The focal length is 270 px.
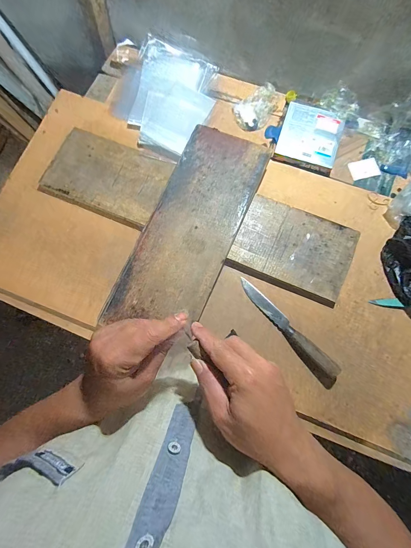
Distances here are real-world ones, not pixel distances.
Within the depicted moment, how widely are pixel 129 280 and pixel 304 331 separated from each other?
373 millimetres

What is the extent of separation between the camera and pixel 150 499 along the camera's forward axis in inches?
8.26

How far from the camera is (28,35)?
87.7 centimetres

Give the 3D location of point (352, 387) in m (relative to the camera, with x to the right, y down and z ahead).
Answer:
(0.286, 0.221, 0.521)

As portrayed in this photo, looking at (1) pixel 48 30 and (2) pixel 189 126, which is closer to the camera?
(2) pixel 189 126

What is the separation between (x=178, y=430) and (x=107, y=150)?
605 millimetres

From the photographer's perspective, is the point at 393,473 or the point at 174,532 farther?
the point at 393,473

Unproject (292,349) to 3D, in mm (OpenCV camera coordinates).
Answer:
(175, 151, 538)

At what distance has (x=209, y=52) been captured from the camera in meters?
0.674

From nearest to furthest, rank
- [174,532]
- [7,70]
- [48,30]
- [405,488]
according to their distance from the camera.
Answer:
[174,532] < [405,488] < [48,30] < [7,70]

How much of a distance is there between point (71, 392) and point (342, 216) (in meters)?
0.614

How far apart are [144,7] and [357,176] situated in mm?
634

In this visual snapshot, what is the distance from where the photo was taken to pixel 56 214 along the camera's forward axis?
0.621 meters

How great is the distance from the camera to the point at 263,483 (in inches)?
9.51

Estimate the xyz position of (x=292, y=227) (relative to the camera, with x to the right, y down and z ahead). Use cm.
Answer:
(18.8, -10.1, 57.7)

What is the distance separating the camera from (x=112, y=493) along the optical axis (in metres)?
0.211

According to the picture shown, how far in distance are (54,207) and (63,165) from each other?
99 mm

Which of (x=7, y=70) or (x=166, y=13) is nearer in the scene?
(x=166, y=13)

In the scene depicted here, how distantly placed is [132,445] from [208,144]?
563 mm

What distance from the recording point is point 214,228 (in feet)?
1.819

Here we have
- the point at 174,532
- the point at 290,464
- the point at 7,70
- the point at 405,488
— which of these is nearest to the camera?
the point at 174,532

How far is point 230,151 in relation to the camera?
58.4 centimetres

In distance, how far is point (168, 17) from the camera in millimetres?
630
